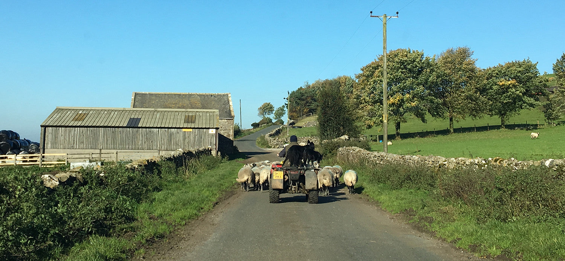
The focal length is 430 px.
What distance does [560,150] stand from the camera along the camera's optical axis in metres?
28.4

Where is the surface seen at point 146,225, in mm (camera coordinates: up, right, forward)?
(-2052, -2944, 9250)

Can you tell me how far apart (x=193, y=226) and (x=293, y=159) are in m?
4.22

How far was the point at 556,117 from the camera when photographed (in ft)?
183

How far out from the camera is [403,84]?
5216 centimetres

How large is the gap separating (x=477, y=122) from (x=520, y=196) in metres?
68.1

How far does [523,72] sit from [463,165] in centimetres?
5324

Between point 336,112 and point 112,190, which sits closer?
point 112,190

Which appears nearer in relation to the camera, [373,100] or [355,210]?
[355,210]

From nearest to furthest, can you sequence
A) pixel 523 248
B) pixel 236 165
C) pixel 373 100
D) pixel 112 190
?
pixel 523 248, pixel 112 190, pixel 236 165, pixel 373 100

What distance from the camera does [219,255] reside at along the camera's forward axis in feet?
23.5

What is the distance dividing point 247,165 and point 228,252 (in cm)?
933

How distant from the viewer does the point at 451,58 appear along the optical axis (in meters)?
60.2

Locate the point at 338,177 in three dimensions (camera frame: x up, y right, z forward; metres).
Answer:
(-1.90, 2.27, 17.28)

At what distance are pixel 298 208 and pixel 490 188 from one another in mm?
4948

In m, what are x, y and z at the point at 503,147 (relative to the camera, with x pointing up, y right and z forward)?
(-1.35, 17.99, 34.91)

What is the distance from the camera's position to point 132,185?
12219 millimetres

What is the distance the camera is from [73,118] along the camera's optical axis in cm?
3519

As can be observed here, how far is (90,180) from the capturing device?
10.8 meters

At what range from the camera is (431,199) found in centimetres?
1177

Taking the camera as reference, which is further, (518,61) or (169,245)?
(518,61)

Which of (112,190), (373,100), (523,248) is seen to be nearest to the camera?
(523,248)

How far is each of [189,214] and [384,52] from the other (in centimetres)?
1857
